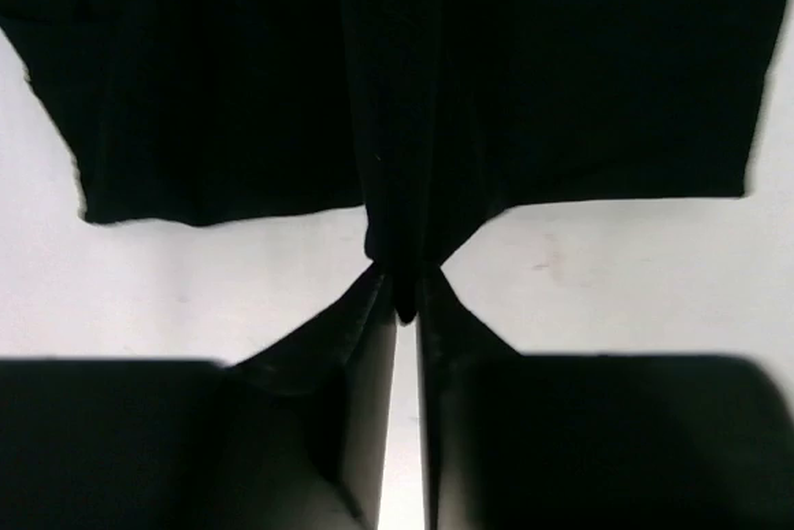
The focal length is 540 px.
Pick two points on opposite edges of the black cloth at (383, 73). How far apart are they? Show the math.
True size ≈ 28.3 cm
Endpoints: (29, 73), (765, 73)
Size in pixels = 765 - 29 = 736 px
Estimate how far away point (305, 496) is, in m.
0.063
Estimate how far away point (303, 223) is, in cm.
23.9
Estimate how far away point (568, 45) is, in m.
0.196
